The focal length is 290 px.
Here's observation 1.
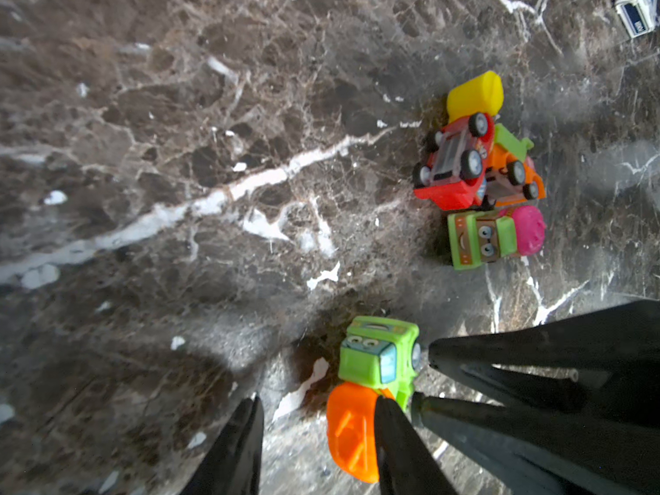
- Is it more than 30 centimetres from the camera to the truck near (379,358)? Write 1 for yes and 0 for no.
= 0
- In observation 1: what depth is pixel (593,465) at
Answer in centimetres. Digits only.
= 8.3
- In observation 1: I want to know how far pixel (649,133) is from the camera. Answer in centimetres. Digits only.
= 41.4
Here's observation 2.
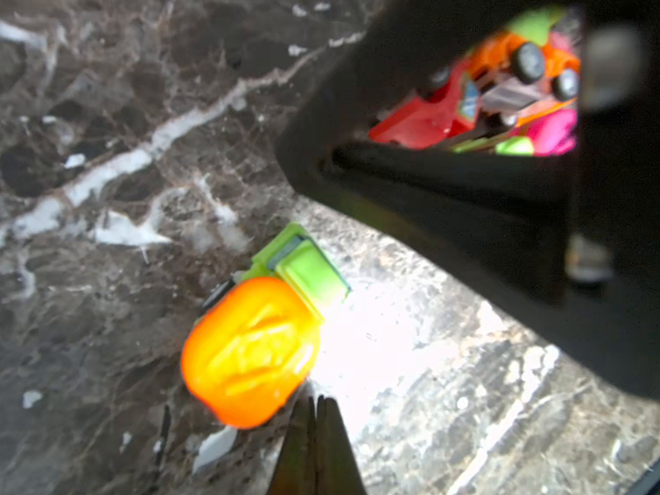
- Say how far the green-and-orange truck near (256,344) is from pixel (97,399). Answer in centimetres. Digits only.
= 5.9
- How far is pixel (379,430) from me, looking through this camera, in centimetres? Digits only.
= 11.6
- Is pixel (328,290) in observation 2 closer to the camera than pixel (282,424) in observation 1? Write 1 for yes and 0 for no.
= 1
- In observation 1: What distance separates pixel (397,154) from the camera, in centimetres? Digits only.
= 15.5
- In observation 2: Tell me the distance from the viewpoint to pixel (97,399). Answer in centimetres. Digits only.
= 8.3
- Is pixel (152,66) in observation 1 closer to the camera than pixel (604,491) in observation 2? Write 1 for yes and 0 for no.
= 1
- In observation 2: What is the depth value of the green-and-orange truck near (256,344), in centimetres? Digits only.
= 6.3
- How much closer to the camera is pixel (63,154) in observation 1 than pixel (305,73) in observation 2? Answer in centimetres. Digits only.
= 2.3
